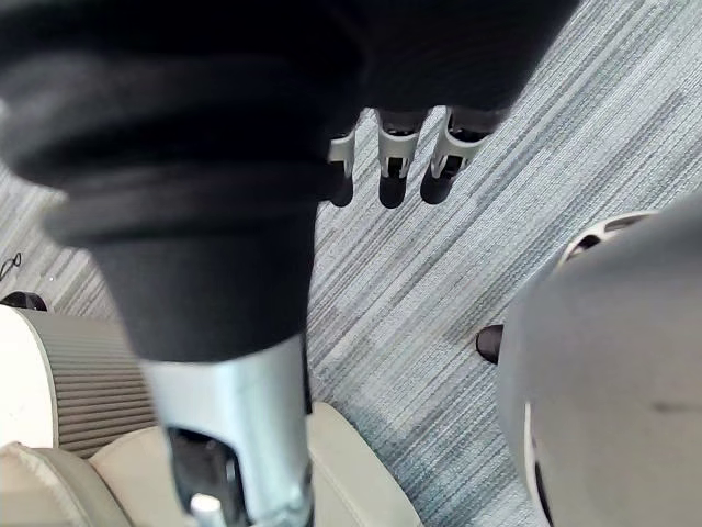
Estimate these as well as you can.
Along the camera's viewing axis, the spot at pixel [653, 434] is 4.9 inches out.
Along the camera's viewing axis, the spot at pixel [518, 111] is 24.9 inches out.
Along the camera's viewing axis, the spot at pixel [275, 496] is 2.5 inches out.
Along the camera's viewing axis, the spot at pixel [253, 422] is 2.3 inches out.
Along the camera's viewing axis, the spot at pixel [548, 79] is 24.5 inches out.
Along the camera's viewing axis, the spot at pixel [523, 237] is 23.1 inches out.
